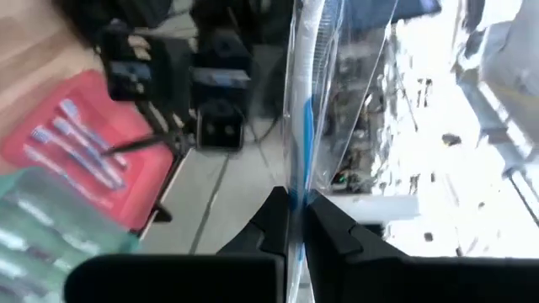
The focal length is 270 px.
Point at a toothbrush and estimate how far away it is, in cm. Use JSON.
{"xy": [62, 125], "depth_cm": 45.2}
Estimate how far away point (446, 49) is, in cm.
300.6
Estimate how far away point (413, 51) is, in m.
3.201
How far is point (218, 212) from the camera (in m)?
2.722
